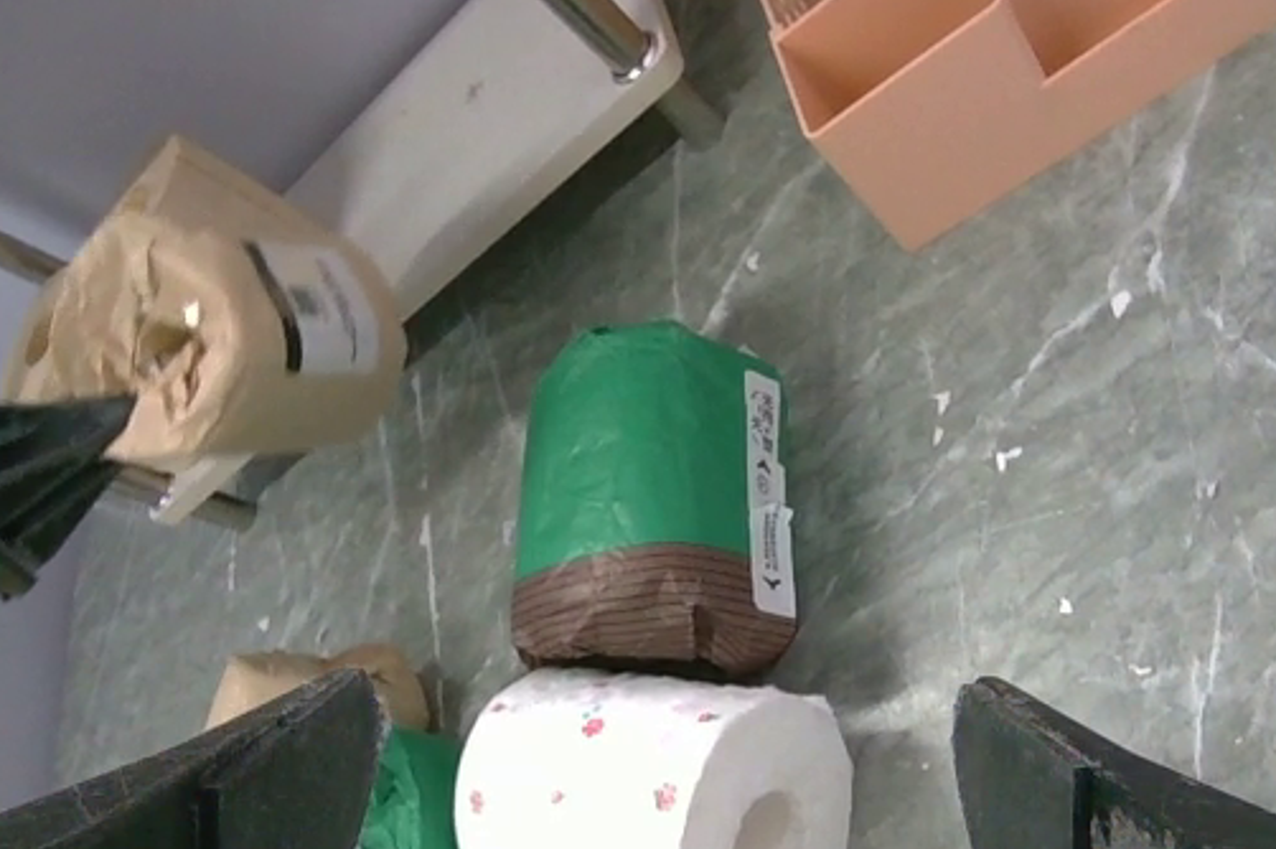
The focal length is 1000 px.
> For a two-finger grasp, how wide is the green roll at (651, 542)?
approximately 11.0 cm
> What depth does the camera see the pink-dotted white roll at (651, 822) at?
approximately 32.3 cm
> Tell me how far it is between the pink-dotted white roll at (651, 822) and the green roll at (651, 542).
approximately 10.3 cm
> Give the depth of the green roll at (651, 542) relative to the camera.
approximately 36.9 cm
